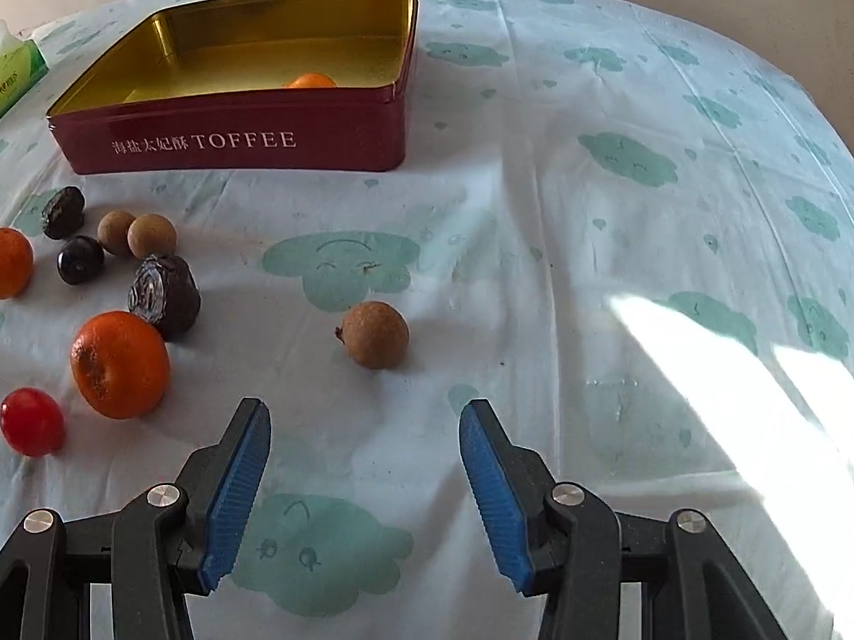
If the image were mirrored left-to-right, which side would the red cherry tomato located at (32, 422) be on relative to the small round brown fruit located at (372, 331), left or right?
Answer:
right
From the viewpoint of someone looking back toward the camera, is the red cherry tomato located at (32, 422) left of the small round brown fruit located at (372, 331)?
Answer:
no
